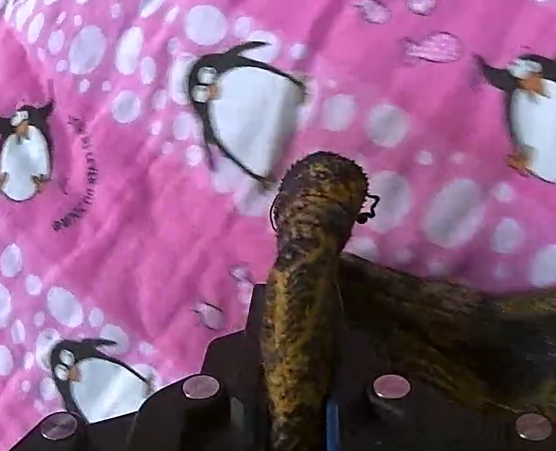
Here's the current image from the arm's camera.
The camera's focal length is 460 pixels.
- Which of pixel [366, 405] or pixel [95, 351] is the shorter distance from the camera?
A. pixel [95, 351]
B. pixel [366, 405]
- B. pixel [366, 405]
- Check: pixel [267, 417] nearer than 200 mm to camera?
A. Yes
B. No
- A. Yes
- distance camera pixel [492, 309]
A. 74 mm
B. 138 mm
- B. 138 mm
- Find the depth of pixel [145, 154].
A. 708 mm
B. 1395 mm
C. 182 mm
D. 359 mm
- C. 182 mm
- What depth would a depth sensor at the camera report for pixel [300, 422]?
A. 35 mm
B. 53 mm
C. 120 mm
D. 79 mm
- D. 79 mm
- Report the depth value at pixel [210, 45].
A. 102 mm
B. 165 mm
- B. 165 mm
